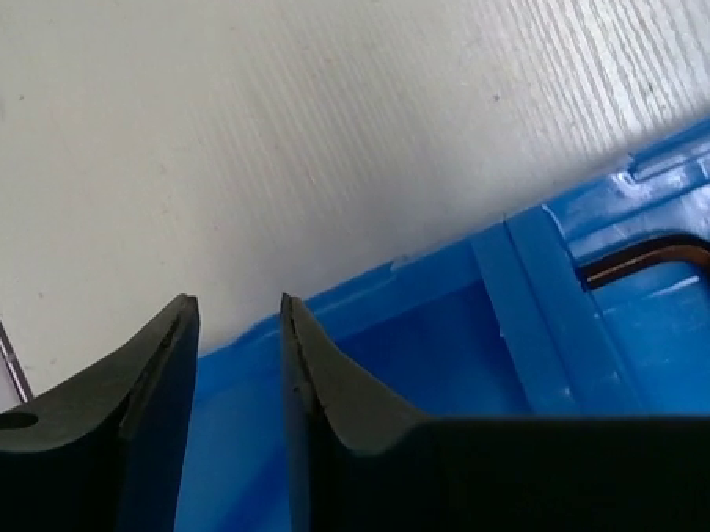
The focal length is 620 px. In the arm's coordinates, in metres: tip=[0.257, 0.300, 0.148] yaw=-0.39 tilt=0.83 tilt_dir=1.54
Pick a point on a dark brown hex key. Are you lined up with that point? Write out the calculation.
Dark brown hex key: at (690, 256)
Going straight down, the gripper lands at: (359, 243)
Offset right in the picture ≈ 0.124 m
Offset up in the picture ≈ 0.002 m
Picture right, in the arm's axes = (cos(yaw), sin(yaw)) = (cos(-0.39), sin(-0.39)) = (0.925, -0.380)
Picture up, in the arm's axes = (-sin(yaw), cos(yaw)) = (0.380, 0.925)
Move = offset right × picture right + offset up × picture up = 0.124 × (0.925, -0.380) + 0.002 × (0.380, 0.925) = (0.115, -0.045) m
New position = tip + move = (0.257, 0.300) + (0.115, -0.045) = (0.372, 0.255) m
Length of the move = √(0.115² + (-0.045)²) = 0.123 m
Lined up (within 0.02 m)? 0.123 ≥ 0.02, so no
